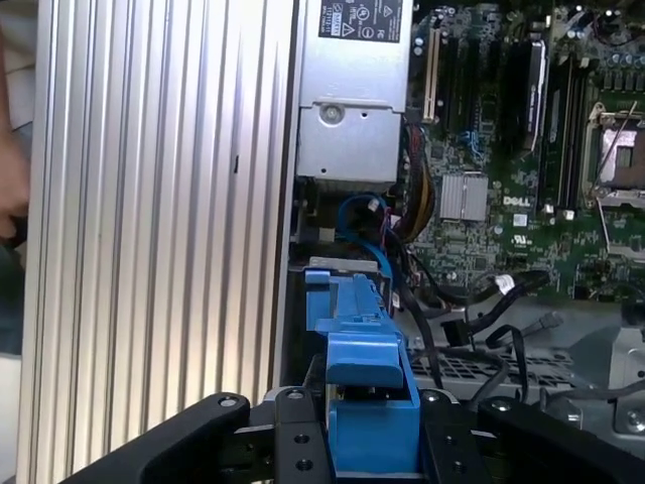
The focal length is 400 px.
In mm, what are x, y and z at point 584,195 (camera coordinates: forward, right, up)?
(383, 253, 50)

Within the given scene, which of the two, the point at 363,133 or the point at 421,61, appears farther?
the point at 421,61

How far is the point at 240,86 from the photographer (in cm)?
41.3

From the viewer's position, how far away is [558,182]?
0.36m

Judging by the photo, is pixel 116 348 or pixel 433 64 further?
pixel 116 348

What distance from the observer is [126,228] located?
0.42 metres

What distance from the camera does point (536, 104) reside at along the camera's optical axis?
315mm

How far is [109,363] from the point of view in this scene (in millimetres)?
428

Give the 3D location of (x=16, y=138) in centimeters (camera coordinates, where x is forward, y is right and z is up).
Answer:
(50.5, -39.3, 13.9)

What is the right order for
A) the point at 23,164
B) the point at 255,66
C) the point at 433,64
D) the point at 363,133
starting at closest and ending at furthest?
the point at 363,133 < the point at 433,64 < the point at 255,66 < the point at 23,164

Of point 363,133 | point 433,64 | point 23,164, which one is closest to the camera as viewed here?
point 363,133

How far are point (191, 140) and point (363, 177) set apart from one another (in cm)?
24.3

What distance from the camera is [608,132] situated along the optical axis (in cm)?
37.9

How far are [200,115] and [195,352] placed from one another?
9.84 inches

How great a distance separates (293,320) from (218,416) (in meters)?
0.18

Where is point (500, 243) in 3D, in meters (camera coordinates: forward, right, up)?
(0.389, 0.173, 0.003)

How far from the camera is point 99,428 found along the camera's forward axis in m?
0.43

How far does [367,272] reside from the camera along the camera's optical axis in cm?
25.9

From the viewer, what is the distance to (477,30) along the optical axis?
38.0cm

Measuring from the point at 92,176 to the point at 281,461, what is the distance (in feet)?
1.39

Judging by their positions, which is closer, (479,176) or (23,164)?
(479,176)

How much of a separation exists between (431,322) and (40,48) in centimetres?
49.7

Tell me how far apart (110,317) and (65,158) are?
17.5 centimetres
